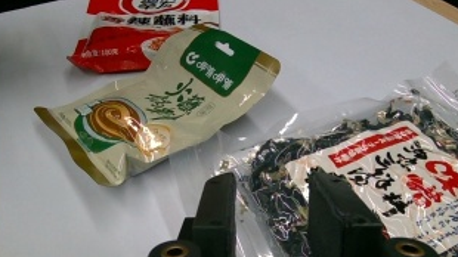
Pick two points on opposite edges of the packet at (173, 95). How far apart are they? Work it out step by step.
True size ~ 16.7 cm
Edge pixels: (69, 150), (259, 51)
Apparent size = sqrt((259 - 69)**2 + (150 - 51)**2) = 214 px
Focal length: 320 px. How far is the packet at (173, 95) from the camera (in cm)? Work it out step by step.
Distance = focal length * true size / apparent size = 320 * 16.7 / 214 = 25.0 cm
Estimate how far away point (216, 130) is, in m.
0.246
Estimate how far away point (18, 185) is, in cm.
24.1
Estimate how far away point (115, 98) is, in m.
0.276
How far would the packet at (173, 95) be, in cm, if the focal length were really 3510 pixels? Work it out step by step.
Distance = focal length * true size / apparent size = 3510 * 16.7 / 214 = 273.9 cm
